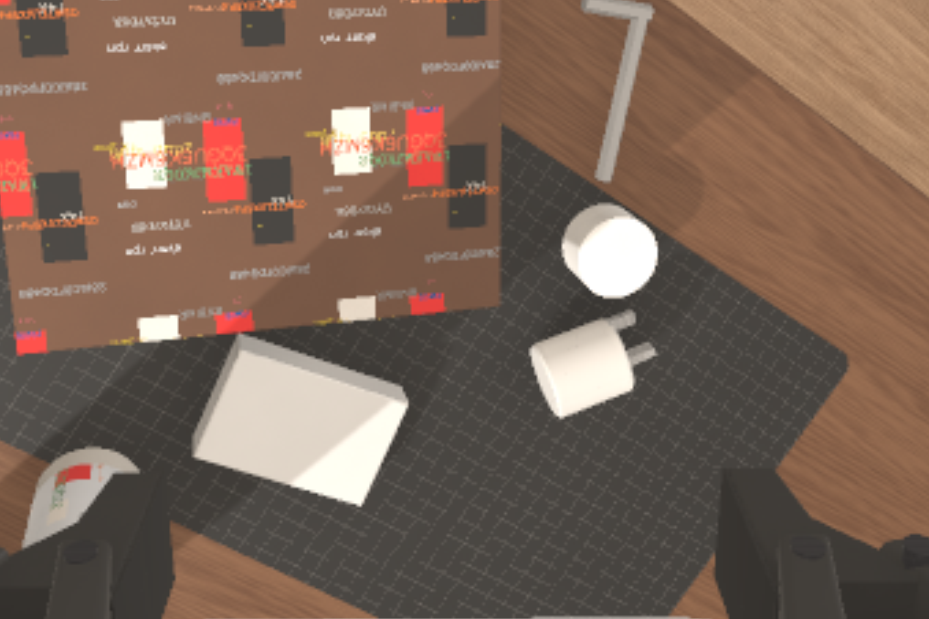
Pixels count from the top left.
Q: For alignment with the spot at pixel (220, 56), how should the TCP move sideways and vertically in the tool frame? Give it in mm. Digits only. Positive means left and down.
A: 86, -9
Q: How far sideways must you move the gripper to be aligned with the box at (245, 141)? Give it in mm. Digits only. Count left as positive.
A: 78
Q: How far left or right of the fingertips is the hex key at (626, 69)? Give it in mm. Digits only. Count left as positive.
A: -89
